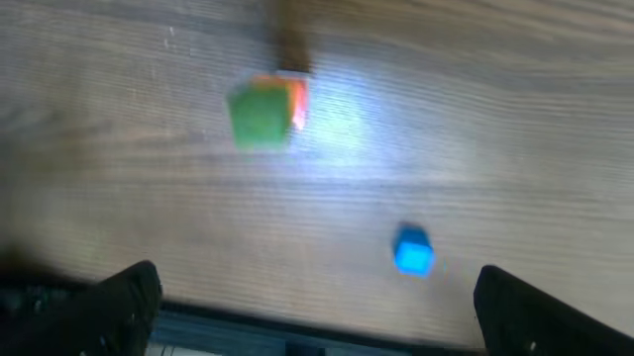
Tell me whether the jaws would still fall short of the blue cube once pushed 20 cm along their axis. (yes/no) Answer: no
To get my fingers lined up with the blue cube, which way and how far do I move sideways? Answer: 7.1 cm right, approximately.
